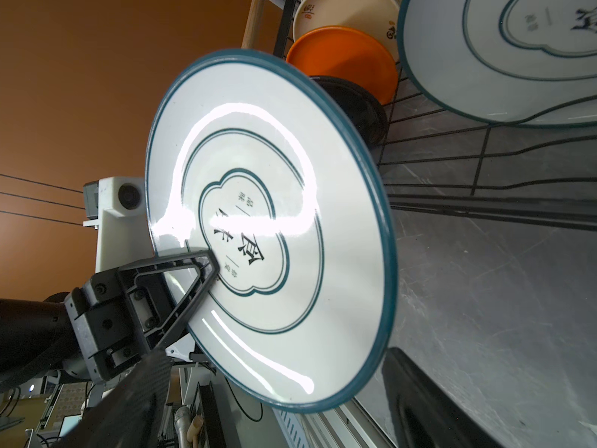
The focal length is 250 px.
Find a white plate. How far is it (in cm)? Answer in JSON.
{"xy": [264, 187], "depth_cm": 12.8}
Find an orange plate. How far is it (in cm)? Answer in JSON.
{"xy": [338, 52], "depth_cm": 30.3}
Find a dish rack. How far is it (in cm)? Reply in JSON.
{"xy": [565, 178], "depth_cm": 19.1}
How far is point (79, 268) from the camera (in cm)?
61.4
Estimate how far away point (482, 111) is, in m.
0.22
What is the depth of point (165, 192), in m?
0.18
